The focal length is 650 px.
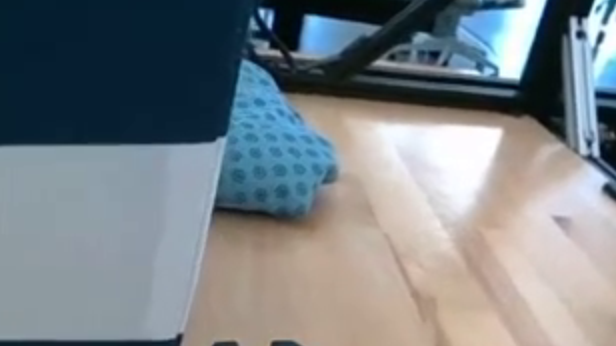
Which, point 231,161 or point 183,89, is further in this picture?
point 231,161

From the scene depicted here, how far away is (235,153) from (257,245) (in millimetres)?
69

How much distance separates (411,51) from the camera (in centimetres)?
85.7

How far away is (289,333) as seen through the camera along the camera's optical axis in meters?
0.349

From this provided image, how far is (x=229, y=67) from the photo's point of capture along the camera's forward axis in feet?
0.459

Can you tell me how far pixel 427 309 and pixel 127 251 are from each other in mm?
268

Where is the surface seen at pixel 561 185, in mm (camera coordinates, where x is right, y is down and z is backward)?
(216, 13, -614)

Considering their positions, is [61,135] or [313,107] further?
[313,107]

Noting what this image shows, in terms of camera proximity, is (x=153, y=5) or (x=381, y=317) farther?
(x=381, y=317)

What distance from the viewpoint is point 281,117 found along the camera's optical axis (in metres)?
0.524

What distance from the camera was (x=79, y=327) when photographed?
17.3 centimetres

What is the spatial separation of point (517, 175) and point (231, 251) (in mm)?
311

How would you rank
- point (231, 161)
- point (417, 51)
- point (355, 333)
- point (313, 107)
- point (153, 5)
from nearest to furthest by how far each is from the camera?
point (153, 5) < point (355, 333) < point (231, 161) < point (313, 107) < point (417, 51)

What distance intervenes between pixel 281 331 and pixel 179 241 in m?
0.200

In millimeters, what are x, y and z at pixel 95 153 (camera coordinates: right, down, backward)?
(-49, -5, -144)

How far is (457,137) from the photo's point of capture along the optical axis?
688 millimetres

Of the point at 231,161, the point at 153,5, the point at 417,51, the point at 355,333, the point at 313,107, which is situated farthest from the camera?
the point at 417,51

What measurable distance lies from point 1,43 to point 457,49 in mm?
793

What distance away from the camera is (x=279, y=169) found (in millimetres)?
458

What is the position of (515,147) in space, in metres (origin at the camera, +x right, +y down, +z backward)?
(0.198, -0.023, -0.688)

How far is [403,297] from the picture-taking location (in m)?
0.401

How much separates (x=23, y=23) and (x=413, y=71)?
72.5cm

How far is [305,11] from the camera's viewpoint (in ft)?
3.672
